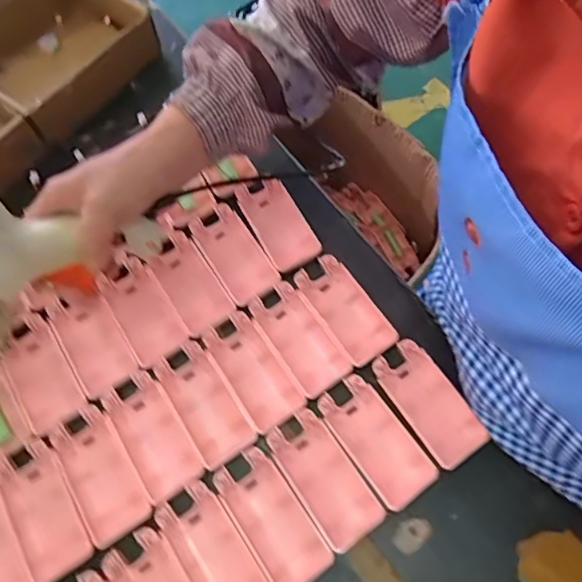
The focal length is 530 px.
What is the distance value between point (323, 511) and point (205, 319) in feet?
0.563

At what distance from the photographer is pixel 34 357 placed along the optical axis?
452 mm

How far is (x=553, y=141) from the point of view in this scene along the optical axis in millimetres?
233

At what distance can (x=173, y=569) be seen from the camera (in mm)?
385

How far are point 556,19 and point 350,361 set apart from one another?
0.913 ft

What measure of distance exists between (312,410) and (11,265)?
0.236m

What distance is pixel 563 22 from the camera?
0.700 ft

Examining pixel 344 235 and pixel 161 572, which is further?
pixel 344 235

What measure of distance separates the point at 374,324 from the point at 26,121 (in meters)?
0.357

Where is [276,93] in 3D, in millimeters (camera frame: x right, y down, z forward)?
(-12, -162, 430)

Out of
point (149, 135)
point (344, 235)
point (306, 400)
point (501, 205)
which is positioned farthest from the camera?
point (344, 235)

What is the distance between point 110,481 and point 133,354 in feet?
0.315

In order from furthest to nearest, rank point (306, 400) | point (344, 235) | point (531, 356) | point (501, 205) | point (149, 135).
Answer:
point (344, 235) → point (306, 400) → point (149, 135) → point (531, 356) → point (501, 205)

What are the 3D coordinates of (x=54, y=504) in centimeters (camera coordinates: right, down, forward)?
(-17.1, 15.5, 40.2)

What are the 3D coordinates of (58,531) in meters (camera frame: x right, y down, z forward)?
(-0.164, 0.170, 0.394)

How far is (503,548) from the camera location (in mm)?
522

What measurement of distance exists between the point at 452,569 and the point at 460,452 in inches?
7.50

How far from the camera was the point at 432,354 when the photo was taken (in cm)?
43.1

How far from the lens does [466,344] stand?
0.361 metres

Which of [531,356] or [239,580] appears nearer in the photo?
[531,356]

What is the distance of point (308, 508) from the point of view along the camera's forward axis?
39.6cm

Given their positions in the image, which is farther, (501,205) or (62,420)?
(62,420)

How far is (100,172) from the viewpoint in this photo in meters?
0.359
